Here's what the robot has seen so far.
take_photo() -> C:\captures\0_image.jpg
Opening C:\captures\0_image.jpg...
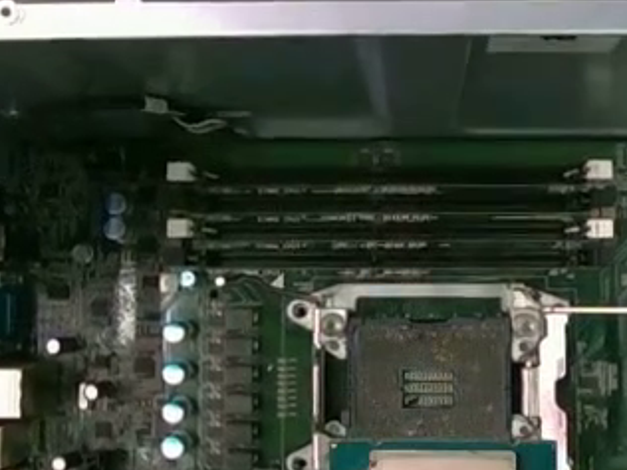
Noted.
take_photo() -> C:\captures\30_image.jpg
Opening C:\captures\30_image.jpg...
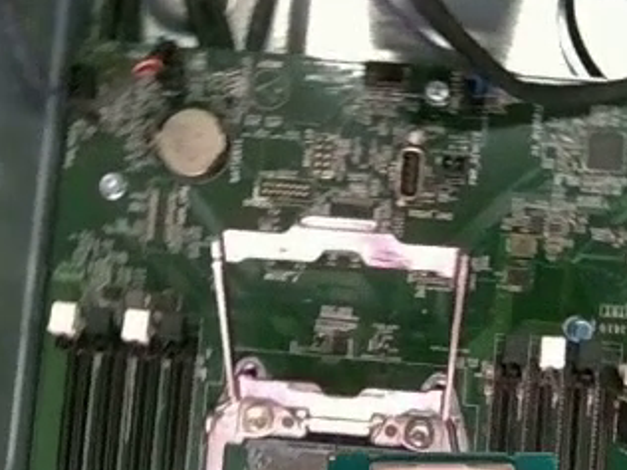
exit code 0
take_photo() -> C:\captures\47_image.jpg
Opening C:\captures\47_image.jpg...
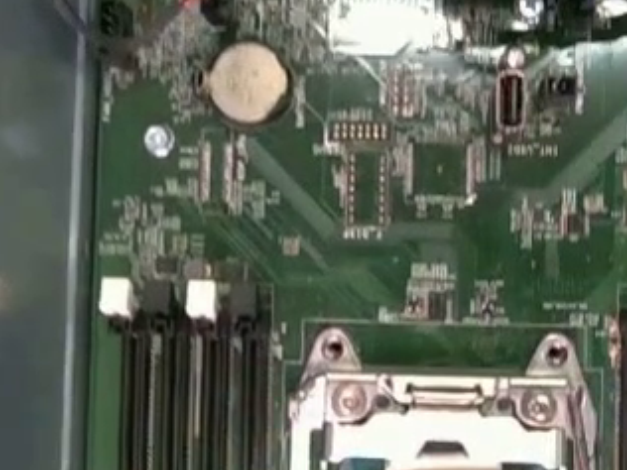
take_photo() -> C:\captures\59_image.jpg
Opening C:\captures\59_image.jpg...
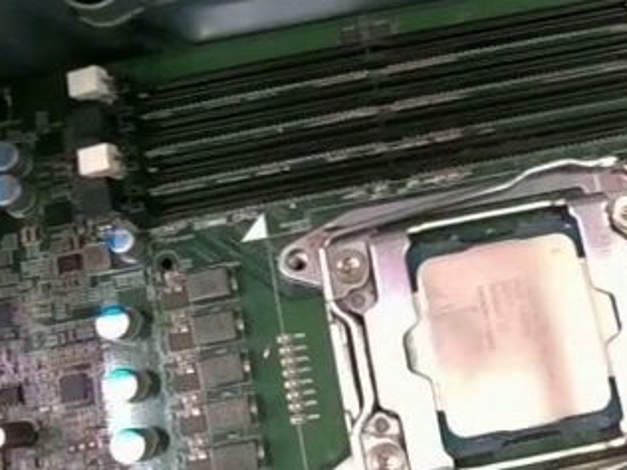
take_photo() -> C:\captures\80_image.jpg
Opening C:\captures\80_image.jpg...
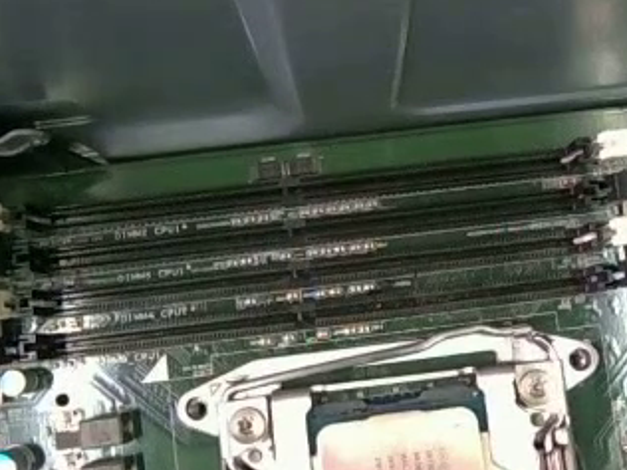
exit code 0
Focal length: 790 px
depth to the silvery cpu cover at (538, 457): 181 millimeters.
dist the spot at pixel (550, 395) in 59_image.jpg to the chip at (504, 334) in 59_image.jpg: 17 millimeters.
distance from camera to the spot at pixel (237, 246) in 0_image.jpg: 295 millimeters.
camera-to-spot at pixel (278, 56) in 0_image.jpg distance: 203 millimeters.
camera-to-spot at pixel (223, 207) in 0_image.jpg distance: 295 millimeters.
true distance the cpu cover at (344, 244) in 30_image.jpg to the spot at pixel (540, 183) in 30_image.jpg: 61 millimeters.
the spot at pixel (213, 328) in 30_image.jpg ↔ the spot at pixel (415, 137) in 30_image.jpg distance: 82 millimeters.
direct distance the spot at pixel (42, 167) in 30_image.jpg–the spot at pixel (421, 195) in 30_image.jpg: 112 millimeters.
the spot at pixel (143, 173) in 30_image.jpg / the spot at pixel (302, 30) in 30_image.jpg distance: 68 millimeters.
